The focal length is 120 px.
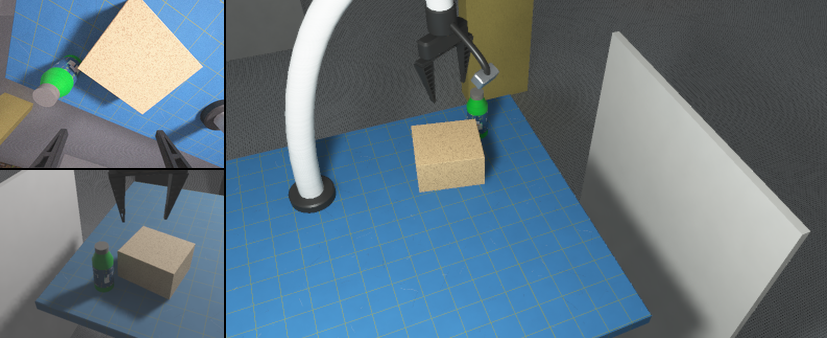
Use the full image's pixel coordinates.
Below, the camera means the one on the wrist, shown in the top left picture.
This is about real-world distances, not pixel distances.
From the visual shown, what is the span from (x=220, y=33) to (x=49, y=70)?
0.310 m

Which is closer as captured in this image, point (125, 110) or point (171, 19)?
point (171, 19)

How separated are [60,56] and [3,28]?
4.195 ft

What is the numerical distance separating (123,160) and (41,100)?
2257 millimetres

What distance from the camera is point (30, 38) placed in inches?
9.55

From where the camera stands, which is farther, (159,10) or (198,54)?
(198,54)

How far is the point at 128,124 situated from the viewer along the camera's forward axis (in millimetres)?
350

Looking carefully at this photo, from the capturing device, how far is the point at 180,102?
1.016 ft

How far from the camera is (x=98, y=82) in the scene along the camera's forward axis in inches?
7.64

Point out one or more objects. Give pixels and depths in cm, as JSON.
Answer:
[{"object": "bottle", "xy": [58, 81], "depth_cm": 17.5}, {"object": "box", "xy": [139, 58], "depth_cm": 17.5}]

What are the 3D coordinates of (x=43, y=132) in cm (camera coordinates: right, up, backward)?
(-96.4, -68.8, -174.3)

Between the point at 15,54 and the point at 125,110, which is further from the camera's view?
the point at 125,110

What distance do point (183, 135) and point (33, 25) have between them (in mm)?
466

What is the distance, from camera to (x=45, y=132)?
1742 mm

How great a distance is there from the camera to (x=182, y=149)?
0.399 m

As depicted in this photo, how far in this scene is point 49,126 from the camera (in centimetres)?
168.1

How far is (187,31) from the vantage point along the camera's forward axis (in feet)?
0.761

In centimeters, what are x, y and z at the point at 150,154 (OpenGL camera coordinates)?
(60.2, -110.8, -194.3)
